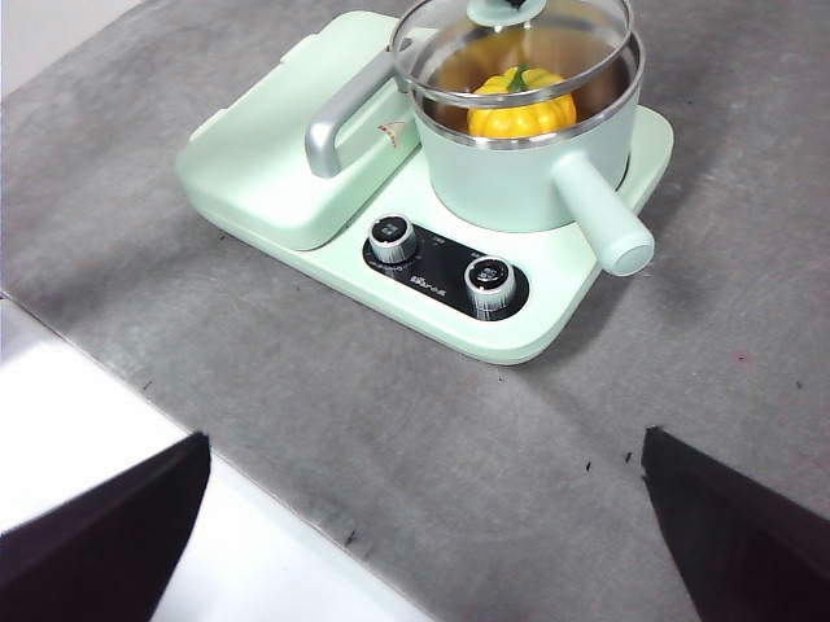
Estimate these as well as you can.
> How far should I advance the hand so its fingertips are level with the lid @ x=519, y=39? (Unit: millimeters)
~352 millimeters
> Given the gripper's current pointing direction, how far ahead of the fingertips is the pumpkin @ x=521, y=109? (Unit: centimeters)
~33.4 centimeters
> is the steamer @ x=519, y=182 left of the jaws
nope
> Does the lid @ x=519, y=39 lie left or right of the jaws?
right
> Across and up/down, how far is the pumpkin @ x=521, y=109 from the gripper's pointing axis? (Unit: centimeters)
6.8 centimeters to the right, 5.4 centimeters up
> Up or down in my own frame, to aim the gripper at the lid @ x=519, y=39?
up
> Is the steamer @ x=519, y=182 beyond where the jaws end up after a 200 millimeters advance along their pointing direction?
yep
